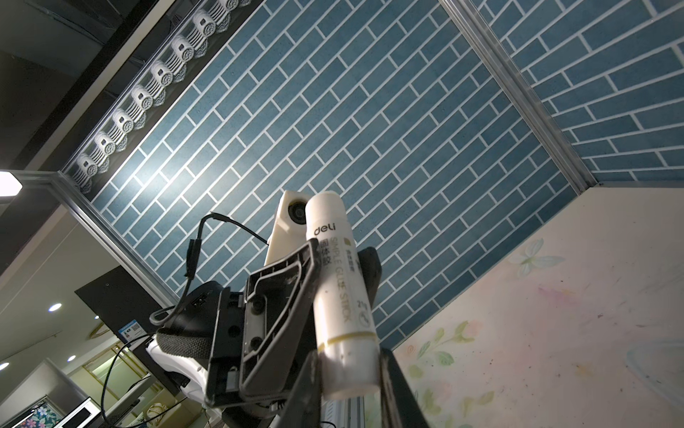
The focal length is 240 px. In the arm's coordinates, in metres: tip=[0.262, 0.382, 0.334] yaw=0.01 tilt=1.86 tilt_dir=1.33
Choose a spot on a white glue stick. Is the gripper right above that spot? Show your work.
White glue stick: at (338, 293)
Where the gripper would land: below the image
Offset right in the image: about 0.012 m
Offset up in the image: about 0.010 m
Image right, in the arm's axes = (cos(yaw), sin(yaw)) = (cos(0.01), sin(0.01)) = (1.000, 0.010)
Image up, in the arm's axes = (-sin(yaw), cos(yaw)) = (-0.010, 1.000)
Move = offset right * image right + offset up * image up = 0.012 * (1.000, 0.010) + 0.010 * (-0.010, 1.000) = (0.012, 0.010) m
Target = tip + move = (0.262, 0.382) + (0.012, 0.010) = (0.274, 0.392) m
Distance to move = sqrt(0.012^2 + 0.010^2) = 0.016 m
Lined up (within 0.02 m)? 0.016 < 0.02, so yes
